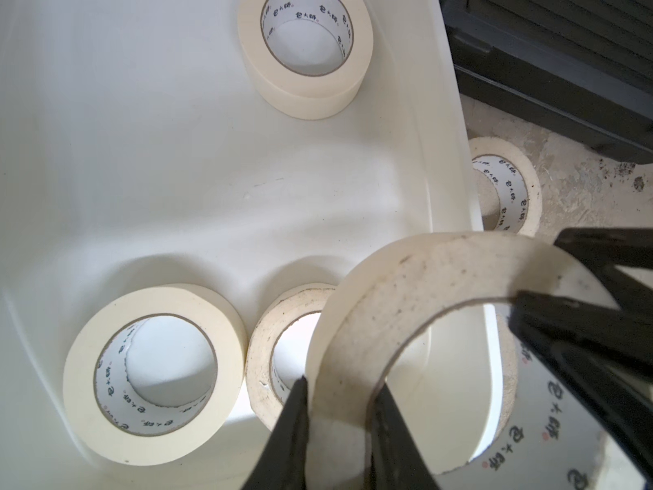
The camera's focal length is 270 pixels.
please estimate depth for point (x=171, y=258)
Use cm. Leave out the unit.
24.6
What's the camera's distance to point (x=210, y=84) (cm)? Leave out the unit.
25.7
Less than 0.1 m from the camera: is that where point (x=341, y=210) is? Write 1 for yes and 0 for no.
0
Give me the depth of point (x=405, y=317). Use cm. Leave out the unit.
7.6
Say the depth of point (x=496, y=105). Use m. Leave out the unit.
0.293
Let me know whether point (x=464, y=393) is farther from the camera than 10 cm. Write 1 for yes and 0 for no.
1
